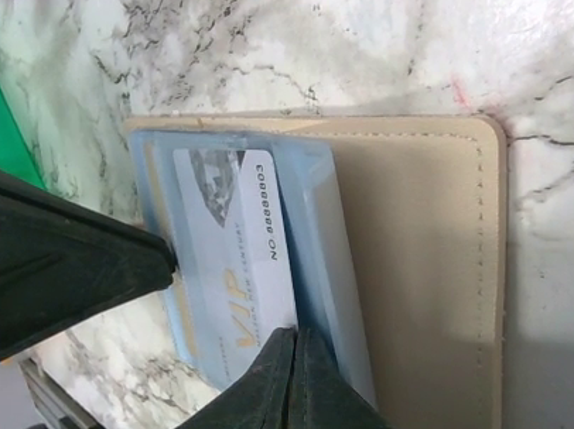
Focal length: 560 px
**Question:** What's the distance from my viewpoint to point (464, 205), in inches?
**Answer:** 4.0 in, roughly.

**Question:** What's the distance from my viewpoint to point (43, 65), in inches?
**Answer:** 11.2 in, roughly.

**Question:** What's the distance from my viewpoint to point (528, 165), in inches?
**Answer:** 3.6 in, roughly.

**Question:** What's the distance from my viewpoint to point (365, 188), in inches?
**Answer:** 4.8 in, roughly.

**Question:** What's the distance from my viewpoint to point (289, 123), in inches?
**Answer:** 5.5 in, roughly.

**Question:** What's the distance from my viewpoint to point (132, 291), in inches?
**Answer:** 7.7 in, roughly.

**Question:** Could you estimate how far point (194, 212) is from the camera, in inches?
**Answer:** Close to 7.0 in.

